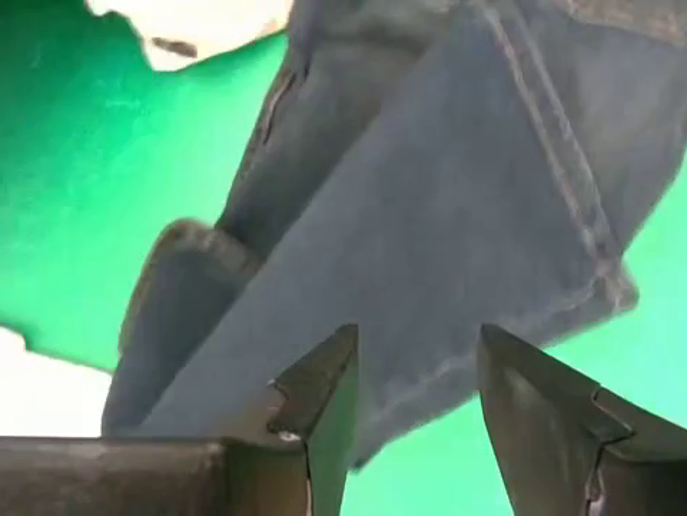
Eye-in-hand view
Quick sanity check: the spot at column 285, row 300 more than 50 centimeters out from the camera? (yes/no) no
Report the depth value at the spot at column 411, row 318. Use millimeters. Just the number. 253
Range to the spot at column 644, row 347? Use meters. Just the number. 0.279
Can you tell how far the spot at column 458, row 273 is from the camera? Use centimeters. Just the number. 25.4
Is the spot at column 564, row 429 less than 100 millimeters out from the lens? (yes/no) yes
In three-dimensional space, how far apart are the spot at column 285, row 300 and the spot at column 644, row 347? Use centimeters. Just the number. 22.4
